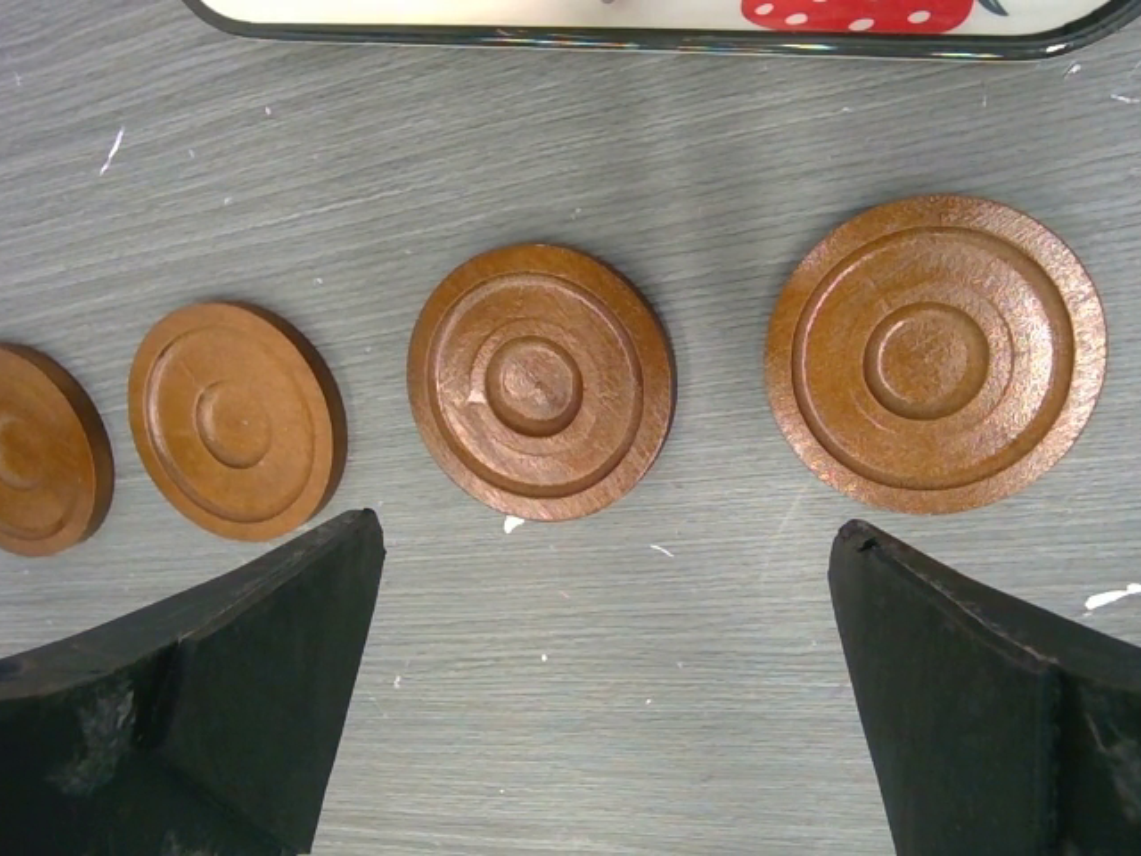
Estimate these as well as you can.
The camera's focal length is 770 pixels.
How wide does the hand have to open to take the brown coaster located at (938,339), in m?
About 0.109 meters.

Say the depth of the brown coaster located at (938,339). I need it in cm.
Depth: 26.4 centimeters.

